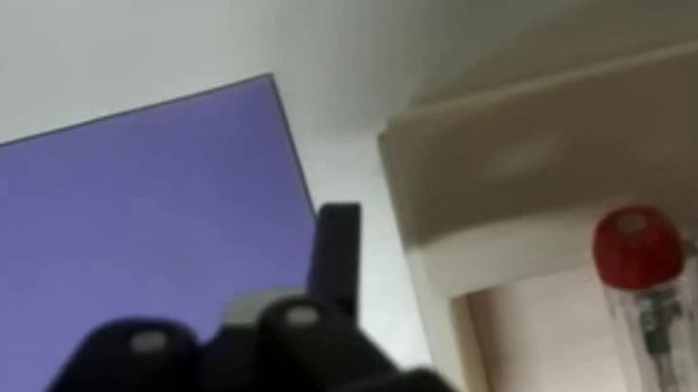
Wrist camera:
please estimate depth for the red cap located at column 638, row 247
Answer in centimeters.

17.2

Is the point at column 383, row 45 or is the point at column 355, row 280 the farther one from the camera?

point at column 383, row 45

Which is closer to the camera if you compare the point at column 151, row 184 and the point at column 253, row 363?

point at column 253, row 363

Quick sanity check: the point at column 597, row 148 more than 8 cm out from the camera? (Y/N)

Y

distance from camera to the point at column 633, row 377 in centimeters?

18.7

